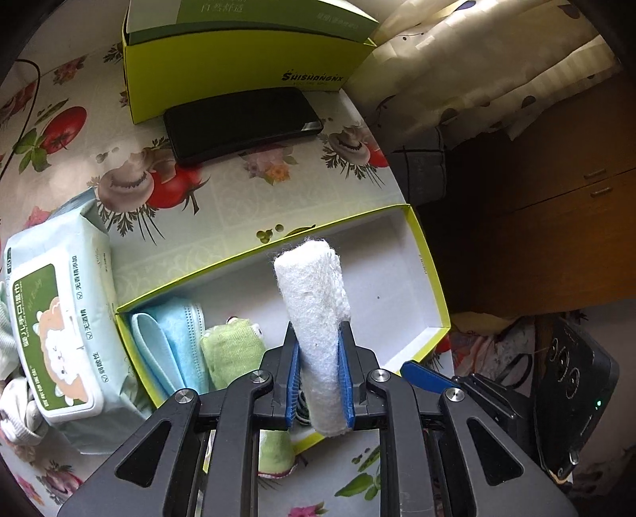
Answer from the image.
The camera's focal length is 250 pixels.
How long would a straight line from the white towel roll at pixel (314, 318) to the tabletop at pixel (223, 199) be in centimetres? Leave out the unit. 14.8
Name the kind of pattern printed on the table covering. Vegetables, flowers and leaves
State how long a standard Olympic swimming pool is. 50 metres
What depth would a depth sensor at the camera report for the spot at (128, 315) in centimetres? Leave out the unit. 12.5
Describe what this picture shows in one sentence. A black gripper with blue pads holds a rolled white cloth over an open, green-edged box on a table, with a pack of wipes, other folded cloths and a dark rectangular object nearby.
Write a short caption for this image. Gripper holding a rolled white cloth
